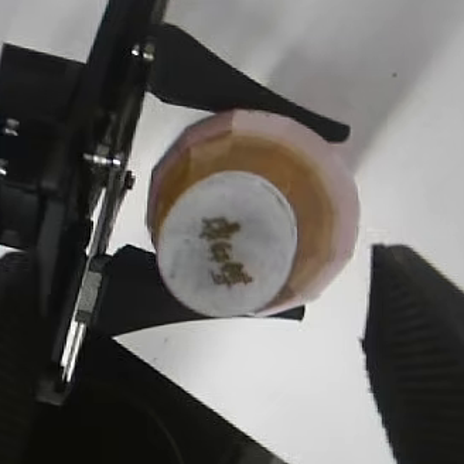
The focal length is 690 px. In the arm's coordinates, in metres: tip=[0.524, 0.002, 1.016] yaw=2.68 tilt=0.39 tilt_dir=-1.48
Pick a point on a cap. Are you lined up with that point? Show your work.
Cap: pixel (227, 238)
Where the gripper would land: (226, 270)
Gap right in the picture ≈ 0.000 m
Gap up in the picture ≈ 0.007 m
Picture right, in the arm's axes = (cos(yaw), sin(yaw)) = (cos(2.68), sin(2.68)) = (-0.895, 0.445)
Picture up, in the arm's axes = (-sin(yaw), cos(yaw)) = (-0.445, -0.895)
Move = gap right × picture right + gap up × picture up = 0.000 × (-0.895, 0.445) + 0.007 × (-0.445, -0.895) = (-0.003, -0.006) m
New position = tip + move = (0.524, 0.002) + (-0.003, -0.006) = (0.521, -0.004) m
Distance to move = √((-0.003)² + (-0.006)²) = 0.007 m
Lined up (within 0.02 m)? 0.007 < 0.02, so yes
